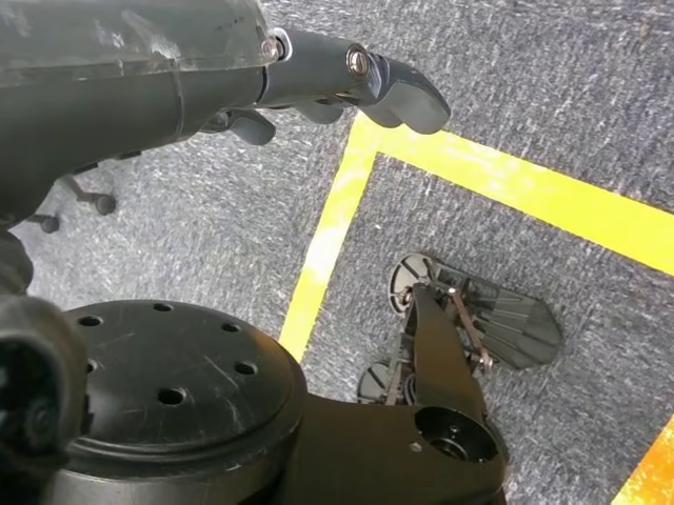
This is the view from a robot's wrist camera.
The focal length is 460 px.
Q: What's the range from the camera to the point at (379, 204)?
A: 55.2 cm or so.
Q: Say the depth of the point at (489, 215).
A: 47.3 cm from the camera.
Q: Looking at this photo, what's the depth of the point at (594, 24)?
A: I'd say 40.5 cm.
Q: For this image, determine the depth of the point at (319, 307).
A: It's roughly 62.2 cm from the lens.
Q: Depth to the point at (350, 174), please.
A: The camera is 57.5 cm from the point at (350, 174).
